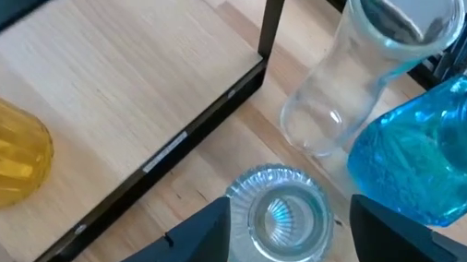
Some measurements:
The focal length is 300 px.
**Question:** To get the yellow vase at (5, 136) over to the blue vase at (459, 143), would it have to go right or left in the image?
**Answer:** right

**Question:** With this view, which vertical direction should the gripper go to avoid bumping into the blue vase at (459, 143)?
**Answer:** down

